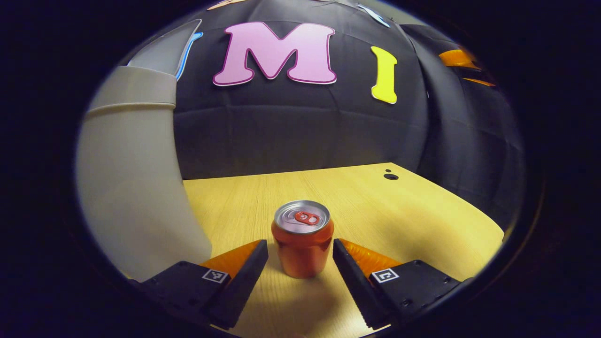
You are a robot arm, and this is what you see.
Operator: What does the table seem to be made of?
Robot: The table seems to be made of light-coloured wood or a wood-look material.
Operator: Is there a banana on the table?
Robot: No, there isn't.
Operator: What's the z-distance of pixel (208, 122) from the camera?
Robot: 350 mm
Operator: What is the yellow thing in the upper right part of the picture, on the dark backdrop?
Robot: It is a yellow letter I.
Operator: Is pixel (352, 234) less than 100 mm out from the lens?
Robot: no
